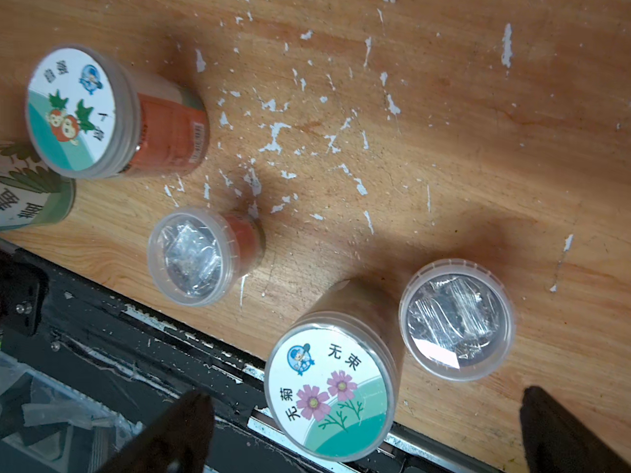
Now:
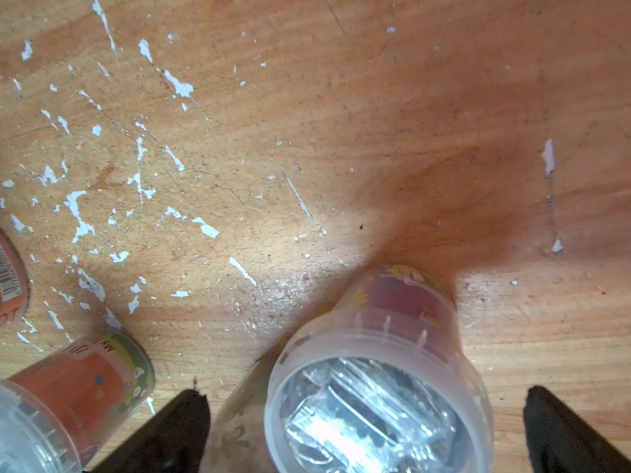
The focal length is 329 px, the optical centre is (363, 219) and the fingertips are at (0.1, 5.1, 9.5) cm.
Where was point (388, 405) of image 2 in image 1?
[468, 311]
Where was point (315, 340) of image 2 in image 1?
[449, 265]
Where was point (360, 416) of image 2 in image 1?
[451, 313]
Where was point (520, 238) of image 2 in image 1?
[536, 275]
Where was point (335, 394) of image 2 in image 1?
[444, 297]
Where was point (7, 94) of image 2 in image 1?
[274, 47]
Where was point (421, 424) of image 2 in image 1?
[481, 325]
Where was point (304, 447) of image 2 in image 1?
[414, 321]
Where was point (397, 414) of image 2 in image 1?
[470, 317]
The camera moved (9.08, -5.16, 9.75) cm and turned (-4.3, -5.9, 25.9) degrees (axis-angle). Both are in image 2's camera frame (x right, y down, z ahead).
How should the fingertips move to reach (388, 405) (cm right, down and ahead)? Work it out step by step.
In image 1: (468, 311)
Lens distortion: small
Without the rotation = (468, 311) rotated by (4.3, 5.9, -25.9) degrees = (530, 225)
Parallax in y = 225 - 405 = -180 px
Pixels from centre = 225 - 219 = 6 px
Depth = (focal length * move down - pixels from centre * move ahead) / parallax = (329 * (-5.16) - 6 * 9.75) / (-180) = (-1697.64 - 58.5) / (-180) = -1756.14 / (-180) = 9.8 cm
Right of the camera ≈ 0.8 cm
Down from the camera ≈ 5.2 cm
Offset = (right, down, depth) - fingertips = (0.8, 5.2, 9.8) - (0.1, 5.1, 9.5) = (0.7, 0.1, 0.3) cm
Is that point where the fingertips would close? yes
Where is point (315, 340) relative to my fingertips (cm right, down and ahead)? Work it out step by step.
In image 1: (449, 265)
Lens distortion: small
Without the rotation = (449, 265) rotated by (4.3, 5.9, -25.9) degrees = (491, 191)
Parallax in x = 491 - 315 = 176 px
Pixels from centre = 491 - 363 = 128 px
Depth = (focal length * move right - pixels from centre * move ahead) / parallax = (329 * 9.08 - 128 * 9.75) / 176 = (2987.32 - 1248) / 176 = 1739.32 / 176 = 9.9 cm
Right of the camera ≈ -1.4 cm
Down from the camera ≈ 3.4 cm
Offset = (right, down, depth) - fingertips = (-1.4, 3.4, 9.9) - (0.1, 5.1, 9.5) = (-1.5, -1.7, 0.4) cm
Is that point where the fingertips would close? maybe
